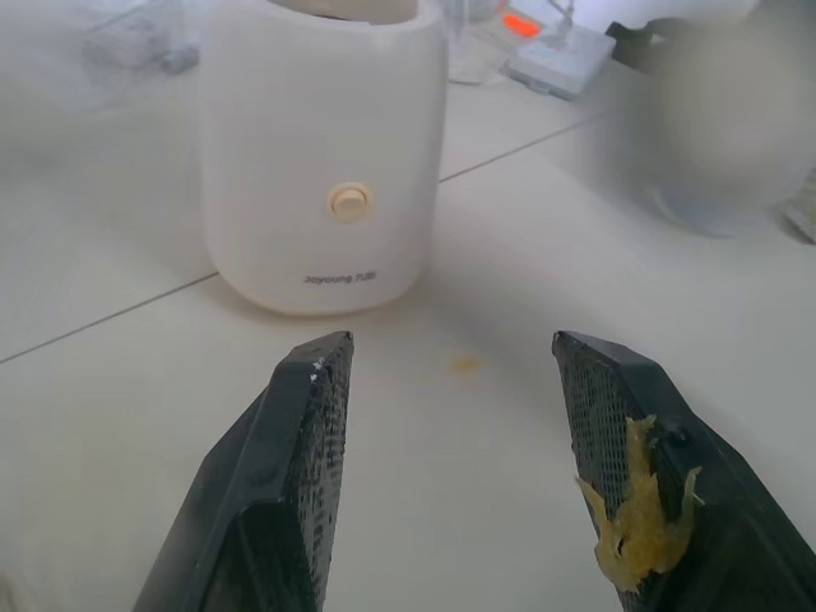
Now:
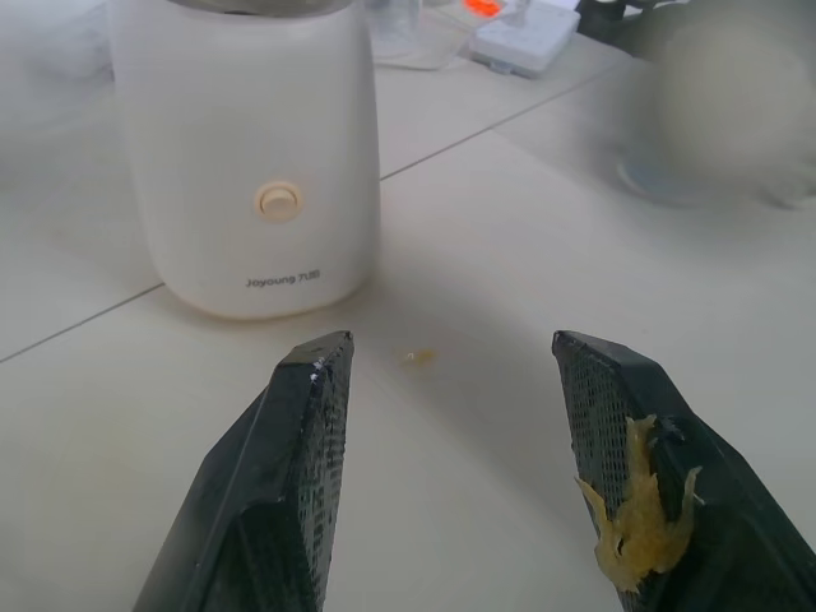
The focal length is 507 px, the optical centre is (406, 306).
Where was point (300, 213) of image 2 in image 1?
[366, 214]
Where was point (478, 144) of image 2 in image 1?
[519, 160]
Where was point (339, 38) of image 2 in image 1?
[426, 48]
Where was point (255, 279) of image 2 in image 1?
[314, 276]
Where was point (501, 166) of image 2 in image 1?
[542, 183]
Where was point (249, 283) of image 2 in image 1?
[307, 280]
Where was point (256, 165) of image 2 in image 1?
[332, 164]
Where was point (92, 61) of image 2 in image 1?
[146, 52]
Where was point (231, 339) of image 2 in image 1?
[285, 334]
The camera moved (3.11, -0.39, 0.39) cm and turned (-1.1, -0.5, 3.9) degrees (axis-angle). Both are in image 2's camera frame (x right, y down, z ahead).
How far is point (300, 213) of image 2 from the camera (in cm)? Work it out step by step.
Match in image 1: (366, 214)
Lens distortion: small
With the camera's turn undone = (366, 214) rotated by (1.1, 0.5, -3.9) degrees = (364, 207)
Disparity in x = 364 - 300 = 64 px
Pixels from centre = 364 - 406 = -42 px
Depth = (focal length · move right - pixels from centre · move ahead) / disparity = (507 · 3.11 - (-42) · 0.39) / 64 = (1576.77 - (-16.38)) / 64 = 1593.15 / 64 = 24.9 cm
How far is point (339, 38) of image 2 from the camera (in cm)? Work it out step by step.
Match in image 1: (426, 48)
Lens distortion: small
With the camera's turn undone = (426, 48) rotated by (1.1, 0.5, -3.9) degrees = (413, 35)
Disparity in x = 413 - 339 = 74 px
Pixels from centre = 413 - 406 = 7 px
Depth = (focal length · move right - pixels from centre · move ahead) / disparity = (507 · 3.11 - 7 · 0.39) / 74 = (1576.77 - 2.73) / 74 = 1574.04 / 74 = 21.3 cm
